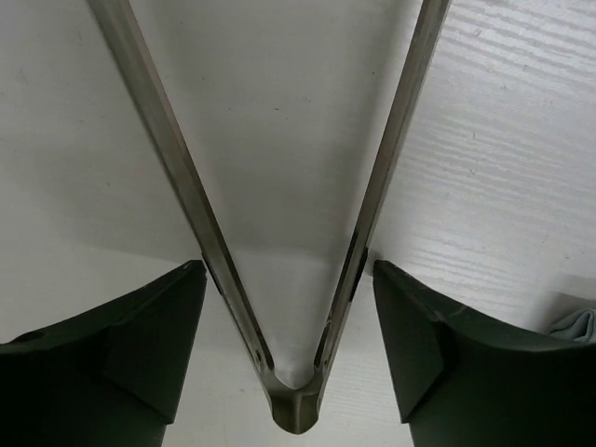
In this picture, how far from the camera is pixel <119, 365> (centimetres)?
About 8.3 centimetres
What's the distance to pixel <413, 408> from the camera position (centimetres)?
About 9.9 centimetres
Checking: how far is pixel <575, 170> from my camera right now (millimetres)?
About 128 millimetres
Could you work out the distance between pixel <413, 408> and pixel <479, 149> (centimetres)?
About 8.8 centimetres
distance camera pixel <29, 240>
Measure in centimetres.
About 15.9 centimetres
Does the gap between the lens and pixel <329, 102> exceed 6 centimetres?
Yes
